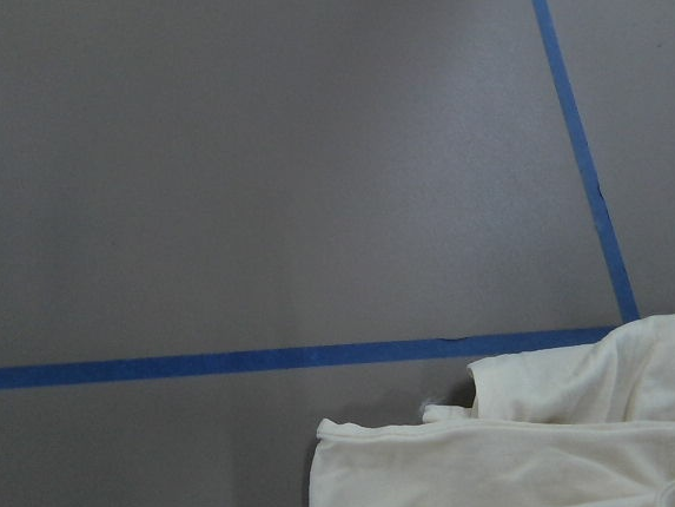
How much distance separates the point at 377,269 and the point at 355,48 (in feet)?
0.476

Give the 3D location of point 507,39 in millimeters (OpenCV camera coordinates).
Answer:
(108, -136, 350)

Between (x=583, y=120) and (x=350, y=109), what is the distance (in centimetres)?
14.1

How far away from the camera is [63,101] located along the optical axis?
1.046 feet

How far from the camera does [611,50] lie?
0.351 m

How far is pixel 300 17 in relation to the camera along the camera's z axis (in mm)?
350

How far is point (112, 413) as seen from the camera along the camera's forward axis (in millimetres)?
255

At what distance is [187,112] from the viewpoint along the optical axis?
0.320 m

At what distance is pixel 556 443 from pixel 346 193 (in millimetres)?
163

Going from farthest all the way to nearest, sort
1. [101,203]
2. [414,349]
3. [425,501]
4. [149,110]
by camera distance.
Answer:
[149,110] → [101,203] → [414,349] → [425,501]

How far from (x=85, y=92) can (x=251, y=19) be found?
0.109m

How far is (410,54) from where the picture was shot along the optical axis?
342 millimetres

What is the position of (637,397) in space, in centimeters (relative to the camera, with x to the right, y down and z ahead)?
(14.0, 6.7, 25.0)

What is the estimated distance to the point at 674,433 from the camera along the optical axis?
0.236 m

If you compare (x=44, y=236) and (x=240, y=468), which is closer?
(x=240, y=468)

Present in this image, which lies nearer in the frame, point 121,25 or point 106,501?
point 106,501

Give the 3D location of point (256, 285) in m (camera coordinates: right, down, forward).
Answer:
(-0.042, 0.017, 0.281)

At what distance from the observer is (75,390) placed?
0.258 meters

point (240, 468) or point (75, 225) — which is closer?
point (240, 468)

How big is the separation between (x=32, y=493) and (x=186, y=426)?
0.071m

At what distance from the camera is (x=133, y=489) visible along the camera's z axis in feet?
0.799

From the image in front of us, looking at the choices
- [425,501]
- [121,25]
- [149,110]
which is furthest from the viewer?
[121,25]

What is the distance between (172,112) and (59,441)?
0.600ft
